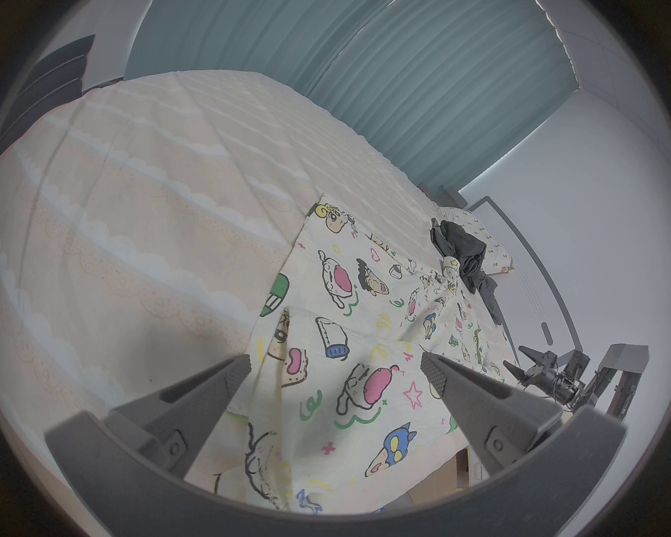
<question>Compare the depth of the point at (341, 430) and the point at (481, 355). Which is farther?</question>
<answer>The point at (481, 355).</answer>
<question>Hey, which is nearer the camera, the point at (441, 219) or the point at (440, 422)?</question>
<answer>The point at (440, 422).</answer>
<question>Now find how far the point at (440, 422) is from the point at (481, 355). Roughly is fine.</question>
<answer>32 cm.</answer>
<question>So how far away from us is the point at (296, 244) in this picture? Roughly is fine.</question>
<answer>16 cm.</answer>
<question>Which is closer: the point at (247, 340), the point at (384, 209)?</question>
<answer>The point at (247, 340).</answer>
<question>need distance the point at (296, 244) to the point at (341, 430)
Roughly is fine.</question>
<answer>15 cm.</answer>
